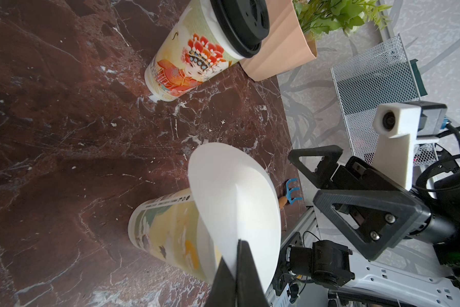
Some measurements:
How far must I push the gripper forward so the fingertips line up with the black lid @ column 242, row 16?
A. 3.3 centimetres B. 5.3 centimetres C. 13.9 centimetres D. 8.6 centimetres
C
